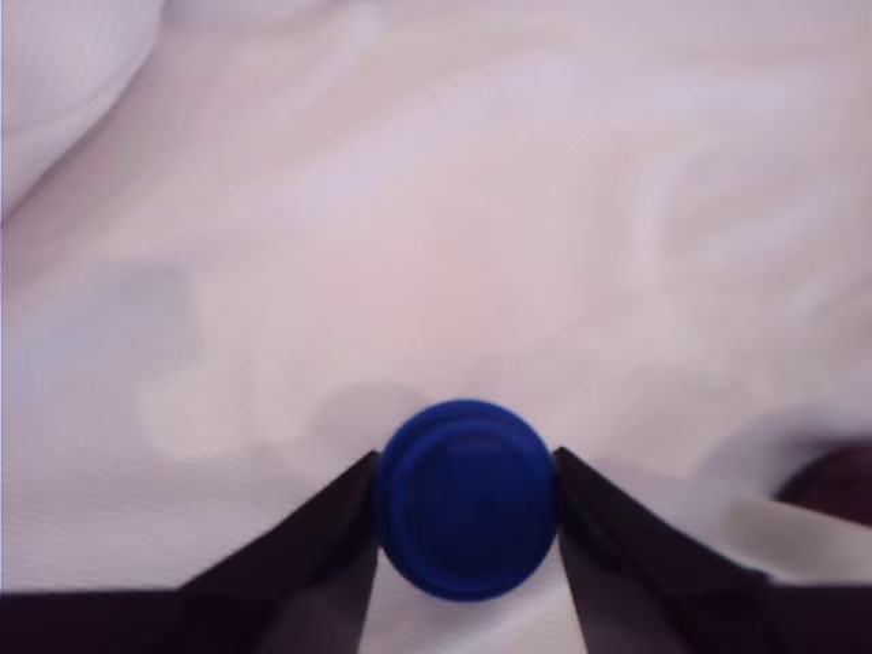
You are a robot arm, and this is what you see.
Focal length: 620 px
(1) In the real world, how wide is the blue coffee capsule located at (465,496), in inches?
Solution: 1.3
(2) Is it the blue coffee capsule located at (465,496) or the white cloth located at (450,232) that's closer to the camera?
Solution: blue coffee capsule
